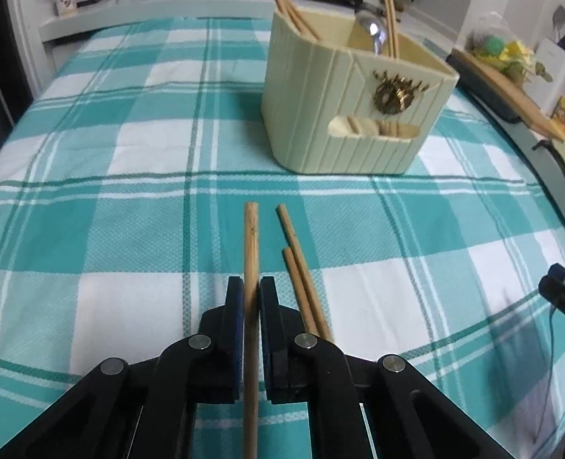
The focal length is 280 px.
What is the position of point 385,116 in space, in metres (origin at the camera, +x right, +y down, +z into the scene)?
(0.087, -0.091, 0.211)

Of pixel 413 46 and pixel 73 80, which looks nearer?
pixel 413 46

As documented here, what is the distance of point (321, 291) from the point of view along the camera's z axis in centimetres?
19.6

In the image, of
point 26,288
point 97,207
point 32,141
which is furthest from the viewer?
point 32,141

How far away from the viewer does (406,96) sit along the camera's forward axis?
193mm

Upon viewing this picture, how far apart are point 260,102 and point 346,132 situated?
137 millimetres

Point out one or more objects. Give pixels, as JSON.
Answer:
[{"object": "single wooden chopstick", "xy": [250, 257]}]

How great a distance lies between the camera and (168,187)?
0.221 meters

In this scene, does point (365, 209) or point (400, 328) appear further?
point (365, 209)

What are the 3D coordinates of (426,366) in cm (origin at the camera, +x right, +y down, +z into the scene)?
(10.8, 10.0, 17.2)

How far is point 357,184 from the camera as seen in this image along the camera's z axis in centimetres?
26.2

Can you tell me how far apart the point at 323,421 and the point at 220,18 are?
2.260ft

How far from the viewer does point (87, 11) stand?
39.2 centimetres

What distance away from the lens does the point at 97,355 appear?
138 mm

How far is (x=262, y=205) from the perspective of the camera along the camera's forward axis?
0.228m

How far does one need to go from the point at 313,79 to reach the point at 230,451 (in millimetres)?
244

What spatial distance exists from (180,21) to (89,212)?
515 millimetres

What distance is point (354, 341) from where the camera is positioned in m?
0.178
